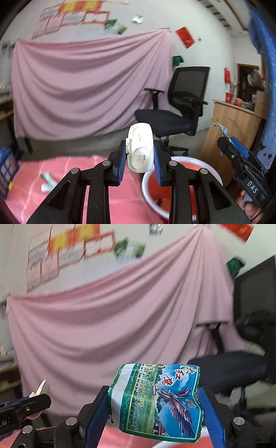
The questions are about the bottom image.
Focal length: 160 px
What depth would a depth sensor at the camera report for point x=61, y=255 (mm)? 1183 mm
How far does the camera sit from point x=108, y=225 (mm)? 1142 mm
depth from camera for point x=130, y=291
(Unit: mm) 1076 mm
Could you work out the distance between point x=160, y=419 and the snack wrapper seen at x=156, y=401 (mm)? 13 mm
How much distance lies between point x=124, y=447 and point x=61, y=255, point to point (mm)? 1469 mm
